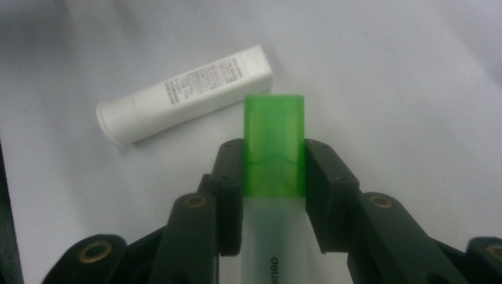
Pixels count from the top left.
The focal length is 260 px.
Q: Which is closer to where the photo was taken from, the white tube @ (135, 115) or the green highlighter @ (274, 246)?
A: The green highlighter.
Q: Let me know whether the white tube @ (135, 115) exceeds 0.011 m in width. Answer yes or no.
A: Yes.
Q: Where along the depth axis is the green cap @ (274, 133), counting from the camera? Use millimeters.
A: 81 mm.
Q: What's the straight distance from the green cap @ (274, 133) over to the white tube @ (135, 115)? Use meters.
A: 0.080 m.
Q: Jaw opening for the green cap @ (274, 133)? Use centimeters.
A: 1.9 cm.
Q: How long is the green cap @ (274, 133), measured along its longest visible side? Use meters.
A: 0.032 m.
